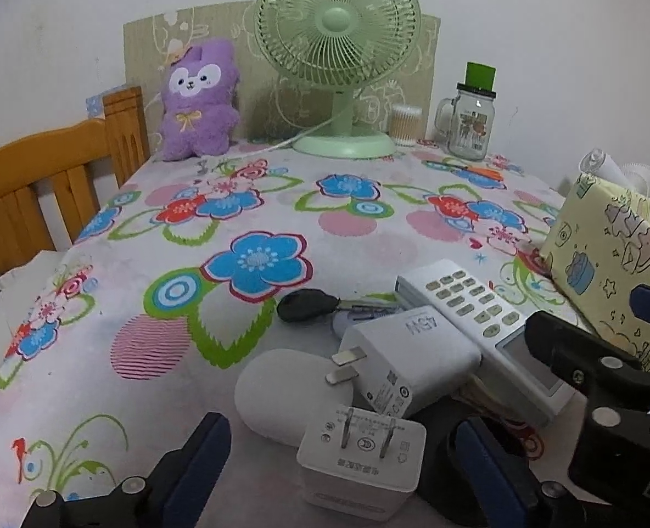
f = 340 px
Query: how much farther is pixel <349, 199> compared to pixel <251, 329>
Result: about 6 in
Query: How far away does the small plug adapter at <360, 461> sit from the point where this was shot?
Result: about 4 in
Query: Checking: how far is pixel <406, 321> from my camera right now?
Result: about 6 in
Query: Which has the larger depth value, pixel <500, 173> or pixel <542, 267>?
Result: pixel <500, 173>
Query: Please report the distance between the lens and pixel <378, 38>.
Result: about 14 in
Query: I'd like the distance from the camera to pixel <376, 219>.
Result: about 13 in
